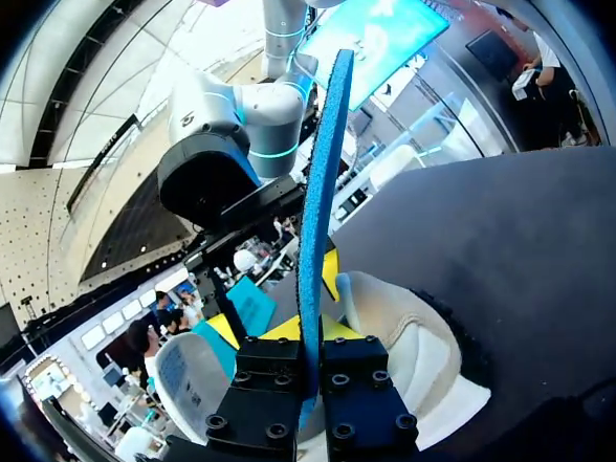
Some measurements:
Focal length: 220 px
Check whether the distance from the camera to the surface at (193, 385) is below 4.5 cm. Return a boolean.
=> False
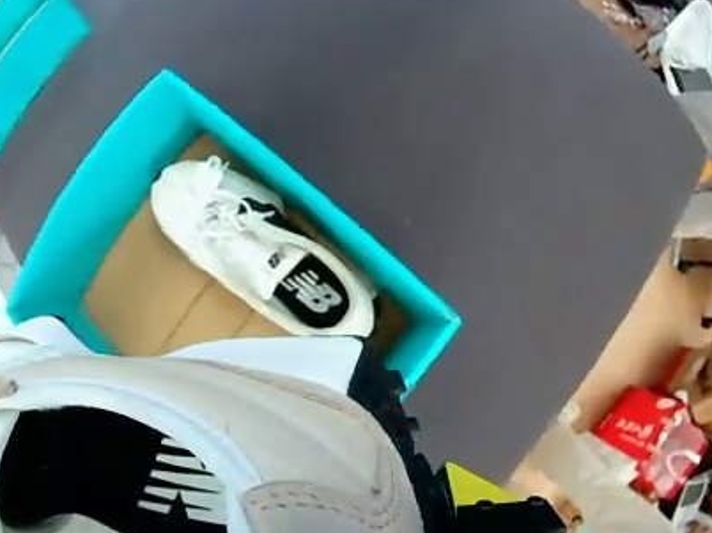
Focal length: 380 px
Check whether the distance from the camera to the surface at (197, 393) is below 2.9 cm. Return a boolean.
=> False
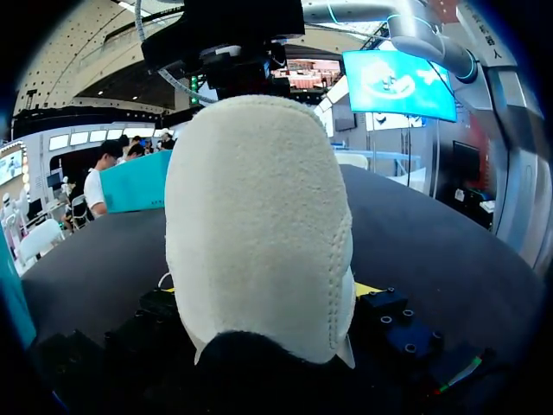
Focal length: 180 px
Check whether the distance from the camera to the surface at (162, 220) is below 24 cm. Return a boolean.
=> False
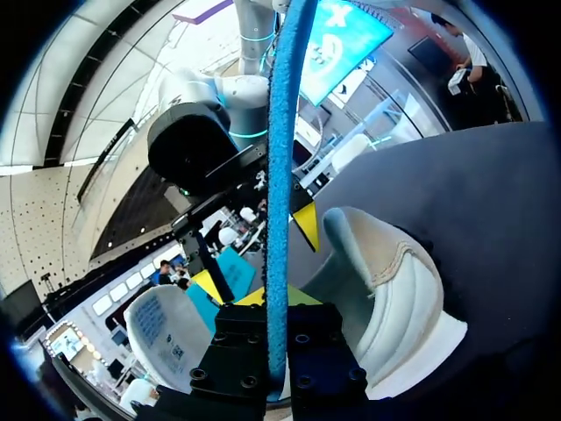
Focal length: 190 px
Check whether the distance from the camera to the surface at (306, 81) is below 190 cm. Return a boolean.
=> True
